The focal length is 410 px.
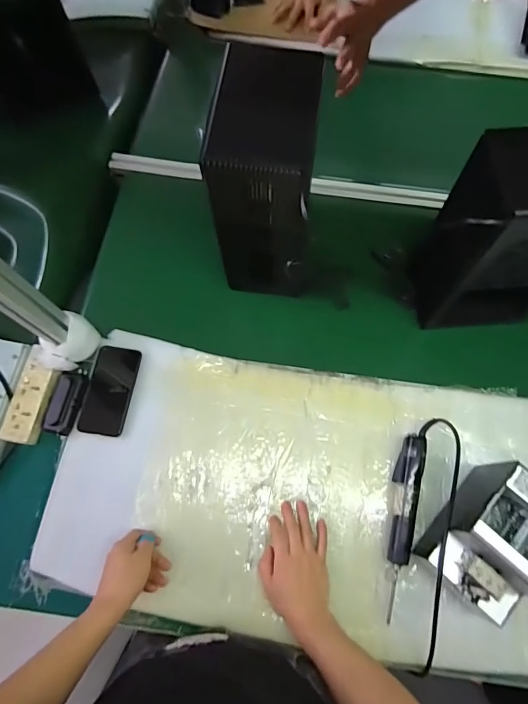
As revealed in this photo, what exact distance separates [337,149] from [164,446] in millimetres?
749

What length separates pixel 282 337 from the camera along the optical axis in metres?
0.910

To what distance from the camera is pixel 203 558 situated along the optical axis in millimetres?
646

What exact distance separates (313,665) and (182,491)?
1.022 feet

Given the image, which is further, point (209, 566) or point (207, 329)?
point (207, 329)

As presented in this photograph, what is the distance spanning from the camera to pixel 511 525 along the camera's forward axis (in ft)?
1.863

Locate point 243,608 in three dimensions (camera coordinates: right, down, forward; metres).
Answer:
(-0.029, 0.388, 0.613)

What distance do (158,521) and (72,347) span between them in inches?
12.73

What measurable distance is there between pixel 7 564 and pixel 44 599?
8.2 cm

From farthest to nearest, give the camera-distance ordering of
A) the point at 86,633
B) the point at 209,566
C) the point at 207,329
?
1. the point at 207,329
2. the point at 209,566
3. the point at 86,633

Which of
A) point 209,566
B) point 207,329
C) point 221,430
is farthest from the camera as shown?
point 207,329

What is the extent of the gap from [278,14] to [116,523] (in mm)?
1280

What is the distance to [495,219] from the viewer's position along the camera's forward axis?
0.488 meters

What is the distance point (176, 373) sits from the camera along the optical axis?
0.747 m

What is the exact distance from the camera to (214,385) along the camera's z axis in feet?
2.425

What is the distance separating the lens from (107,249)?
0.854 m

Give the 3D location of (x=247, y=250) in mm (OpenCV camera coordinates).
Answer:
(-28, -173, 696)

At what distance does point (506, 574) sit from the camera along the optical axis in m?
0.531

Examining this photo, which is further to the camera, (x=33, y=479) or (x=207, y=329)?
(x=207, y=329)

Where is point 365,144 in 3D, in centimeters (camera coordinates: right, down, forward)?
(22.9, -46.6, 90.7)

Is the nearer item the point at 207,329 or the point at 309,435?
the point at 309,435

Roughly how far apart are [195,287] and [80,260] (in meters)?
0.262

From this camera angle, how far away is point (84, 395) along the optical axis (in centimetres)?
73.3
